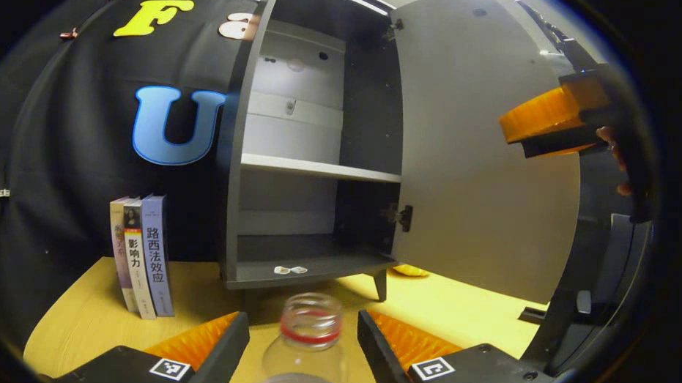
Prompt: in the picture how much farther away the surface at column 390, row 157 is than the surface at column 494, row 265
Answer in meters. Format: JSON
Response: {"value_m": 0.238}

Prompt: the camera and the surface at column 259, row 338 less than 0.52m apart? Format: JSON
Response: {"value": true}

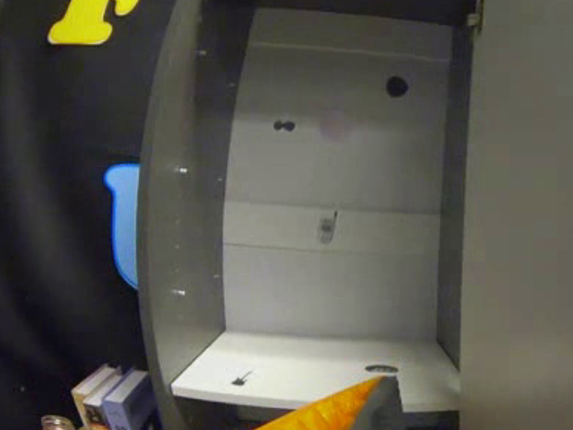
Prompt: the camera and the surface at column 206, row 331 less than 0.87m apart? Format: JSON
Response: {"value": true}

